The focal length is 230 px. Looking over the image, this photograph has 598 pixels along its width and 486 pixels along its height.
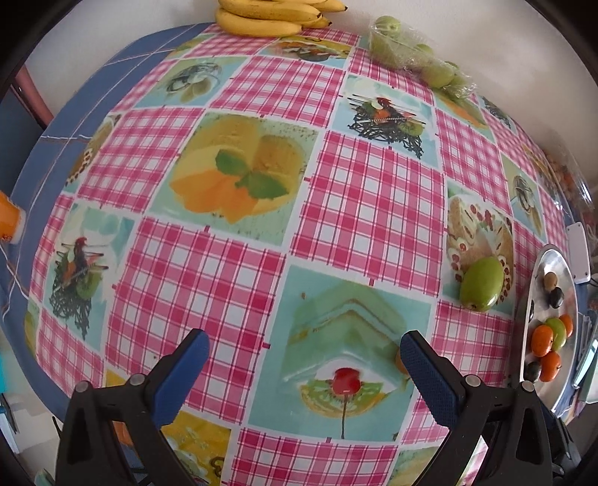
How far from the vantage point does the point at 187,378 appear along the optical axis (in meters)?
0.079

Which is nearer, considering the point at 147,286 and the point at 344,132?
the point at 147,286

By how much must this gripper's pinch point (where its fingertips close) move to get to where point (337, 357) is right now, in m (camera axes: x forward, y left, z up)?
(0.013, -0.023, -0.028)

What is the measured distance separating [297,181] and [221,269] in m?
0.087

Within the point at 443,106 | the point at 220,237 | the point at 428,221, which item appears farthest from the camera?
the point at 443,106

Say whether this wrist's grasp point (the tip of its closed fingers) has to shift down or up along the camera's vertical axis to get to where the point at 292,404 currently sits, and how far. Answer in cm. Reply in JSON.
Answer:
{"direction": "down", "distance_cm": 5.9}

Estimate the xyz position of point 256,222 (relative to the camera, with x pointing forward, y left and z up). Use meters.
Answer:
(0.159, 0.033, 0.029)

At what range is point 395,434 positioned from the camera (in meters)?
0.131

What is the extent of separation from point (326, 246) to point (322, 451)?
0.152 metres

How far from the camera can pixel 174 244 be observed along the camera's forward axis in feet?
0.490

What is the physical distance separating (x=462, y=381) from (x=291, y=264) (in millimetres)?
122

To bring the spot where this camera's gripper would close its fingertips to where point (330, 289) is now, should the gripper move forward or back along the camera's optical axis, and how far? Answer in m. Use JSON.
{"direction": "forward", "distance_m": 0.023}

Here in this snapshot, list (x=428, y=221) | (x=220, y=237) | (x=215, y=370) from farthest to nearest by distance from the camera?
(x=428, y=221) > (x=220, y=237) > (x=215, y=370)

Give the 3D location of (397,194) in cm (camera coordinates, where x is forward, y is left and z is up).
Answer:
(17.6, -8.0, 5.8)

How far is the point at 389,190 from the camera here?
176 mm

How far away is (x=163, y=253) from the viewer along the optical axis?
147mm

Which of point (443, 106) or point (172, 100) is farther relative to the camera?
point (443, 106)

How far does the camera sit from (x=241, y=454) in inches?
4.64

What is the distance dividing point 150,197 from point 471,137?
14.78 inches

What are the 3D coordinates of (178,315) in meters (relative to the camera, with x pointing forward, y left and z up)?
(0.138, 0.085, -0.036)

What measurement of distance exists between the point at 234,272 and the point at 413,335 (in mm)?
116

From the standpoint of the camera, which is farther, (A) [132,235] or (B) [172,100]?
(B) [172,100]

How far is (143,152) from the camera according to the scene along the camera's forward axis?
164 mm

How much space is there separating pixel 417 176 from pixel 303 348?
17.6 centimetres

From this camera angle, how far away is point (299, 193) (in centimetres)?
16.7

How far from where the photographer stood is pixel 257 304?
0.481ft

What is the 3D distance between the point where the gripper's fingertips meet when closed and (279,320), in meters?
0.021
